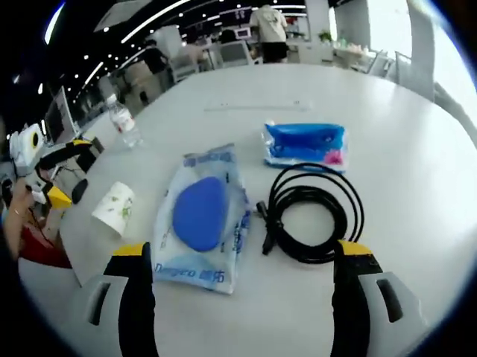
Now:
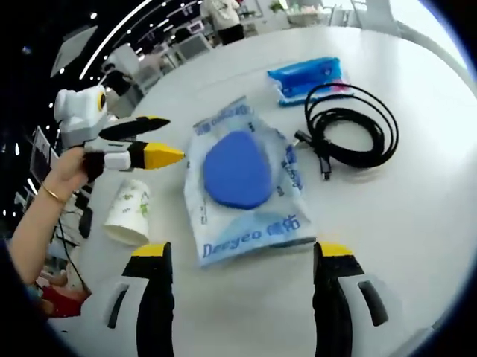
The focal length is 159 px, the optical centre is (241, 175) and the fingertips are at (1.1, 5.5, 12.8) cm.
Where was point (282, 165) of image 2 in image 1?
[235, 226]
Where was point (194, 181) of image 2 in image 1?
[166, 209]
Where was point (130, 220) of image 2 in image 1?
[111, 219]
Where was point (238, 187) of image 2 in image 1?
[193, 231]
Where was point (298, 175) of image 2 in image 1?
[242, 240]
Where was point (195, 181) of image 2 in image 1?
[167, 210]
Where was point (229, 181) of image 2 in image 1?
[190, 222]
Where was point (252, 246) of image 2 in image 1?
[185, 280]
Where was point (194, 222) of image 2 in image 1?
[156, 243]
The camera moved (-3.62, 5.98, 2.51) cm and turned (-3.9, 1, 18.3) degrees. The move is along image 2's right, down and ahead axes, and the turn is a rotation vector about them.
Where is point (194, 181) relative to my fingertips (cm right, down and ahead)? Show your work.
In image 1: (166, 209)
Lens distortion: too large to triangulate
Estimated depth: about 18.4 cm
Right of the camera: about -5.7 cm
Down from the camera: about 0.6 cm
From the fingertips = (right, down, depth) - fingertips = (-5.7, 0.6, 18.4) - (1.1, 5.5, 12.8) = (-6.8, -4.9, 5.6) cm
Is that point where the fingertips would close? no
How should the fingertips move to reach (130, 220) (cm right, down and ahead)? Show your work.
In image 1: (111, 219)
Lens distortion: too large to triangulate
Estimated depth: about 14.8 cm
Right of the camera: about -13.2 cm
Down from the camera: about 5.3 cm
From the fingertips = (right, down, depth) - fingertips = (-13.2, 5.3, 14.8) - (1.1, 5.5, 12.8) = (-14.3, -0.2, 2.0) cm
Is that point where the fingertips would close? no
